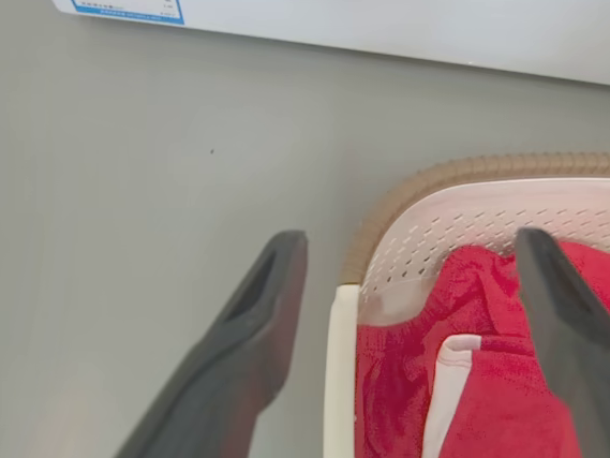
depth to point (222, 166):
367 millimeters.
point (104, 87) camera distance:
379 millimeters.
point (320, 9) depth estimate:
325 millimeters.
